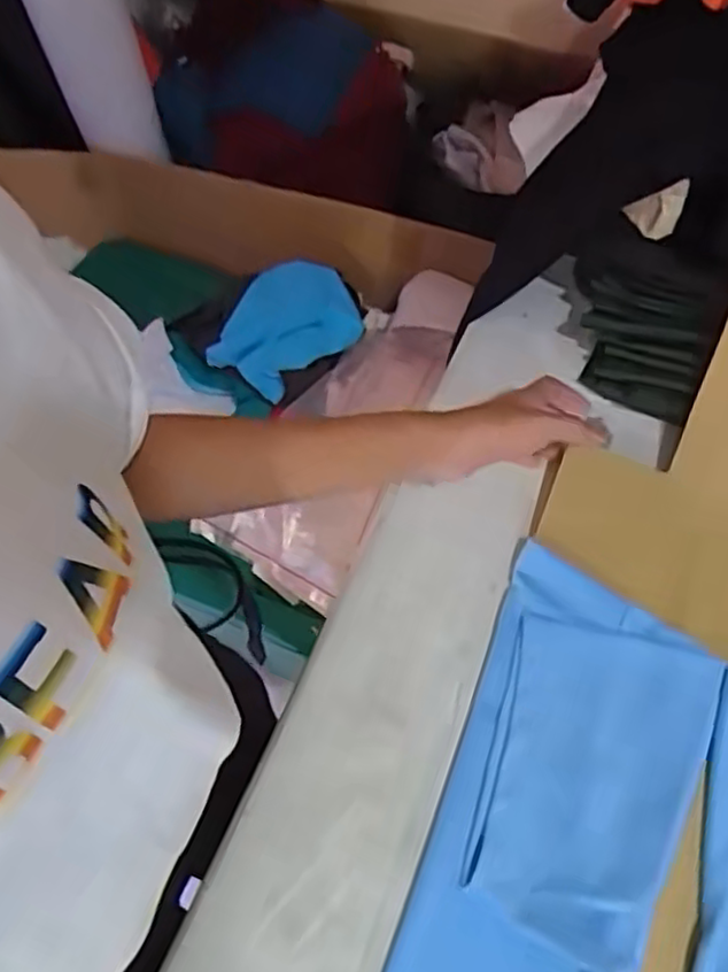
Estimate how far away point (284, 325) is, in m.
0.928
